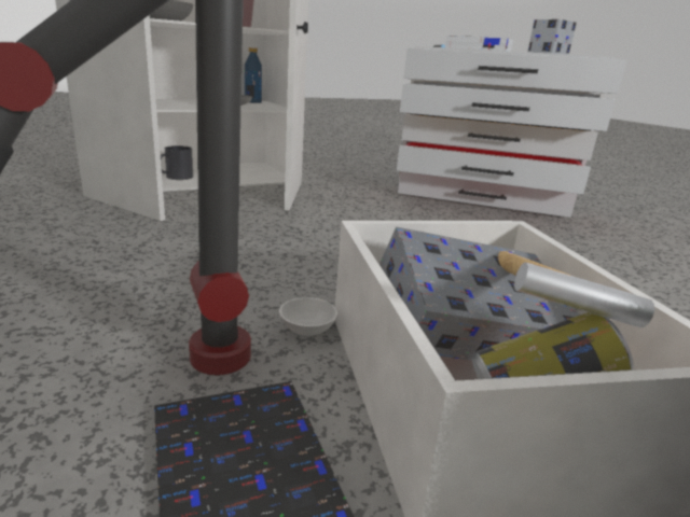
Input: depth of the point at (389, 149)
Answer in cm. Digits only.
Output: 233.8
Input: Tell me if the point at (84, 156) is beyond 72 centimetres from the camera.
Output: yep
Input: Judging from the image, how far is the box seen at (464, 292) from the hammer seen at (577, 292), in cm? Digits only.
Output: 16.6
